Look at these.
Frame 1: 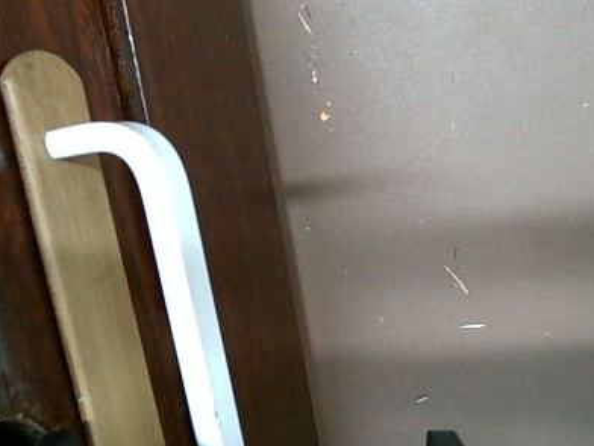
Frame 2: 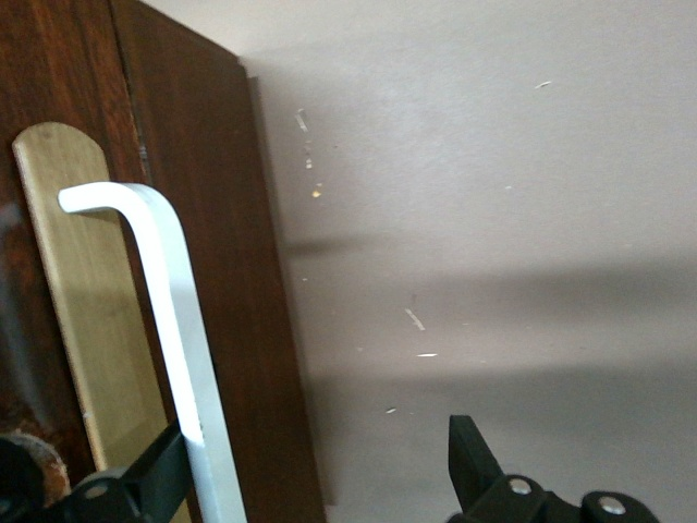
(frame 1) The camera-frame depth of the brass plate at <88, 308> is 157 millimetres.
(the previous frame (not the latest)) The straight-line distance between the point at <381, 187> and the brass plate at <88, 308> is 162 millimetres.
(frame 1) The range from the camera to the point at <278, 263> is 282 millimetres.
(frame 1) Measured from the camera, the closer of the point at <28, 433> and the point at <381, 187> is the point at <28, 433>.
